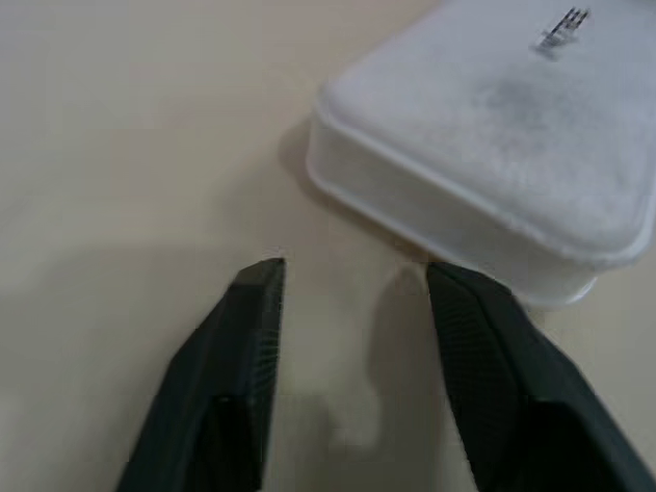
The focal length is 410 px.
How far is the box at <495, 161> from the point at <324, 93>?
Around 4.7 centimeters.
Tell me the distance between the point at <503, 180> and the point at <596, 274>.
Around 3.4 centimeters.
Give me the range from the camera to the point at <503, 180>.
Around 8.9 centimeters.
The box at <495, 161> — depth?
Around 9.2 centimeters.
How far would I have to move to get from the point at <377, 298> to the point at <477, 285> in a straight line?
Around 3.1 centimeters.
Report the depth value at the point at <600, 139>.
Around 10.2 centimeters.
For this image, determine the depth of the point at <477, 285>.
Around 8.2 centimeters.
